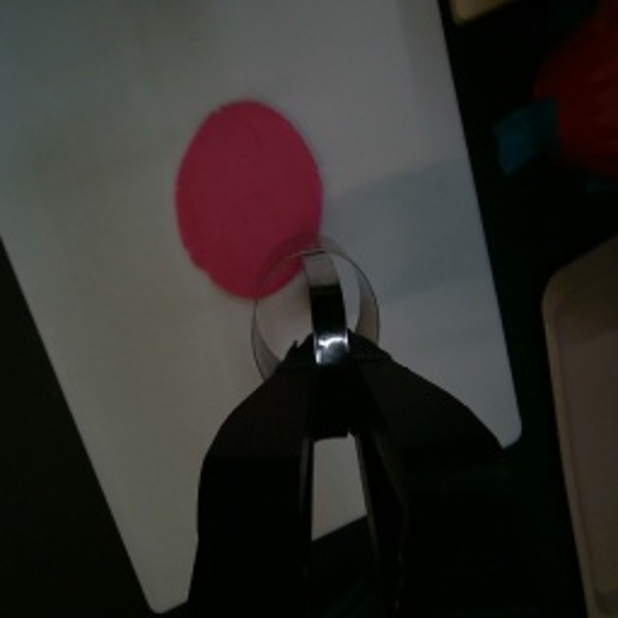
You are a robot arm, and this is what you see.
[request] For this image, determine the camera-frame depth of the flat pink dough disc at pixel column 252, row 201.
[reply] The camera is 22.4 cm from the flat pink dough disc at pixel column 252, row 201.
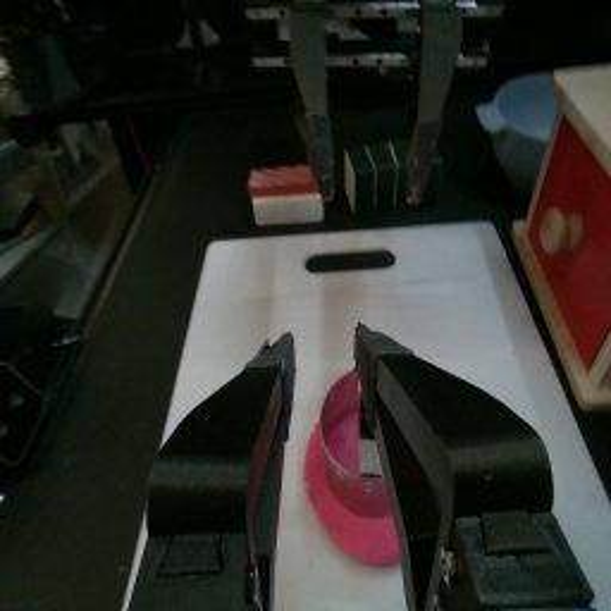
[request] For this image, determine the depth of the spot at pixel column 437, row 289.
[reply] The camera is 32.2 cm from the spot at pixel column 437, row 289.
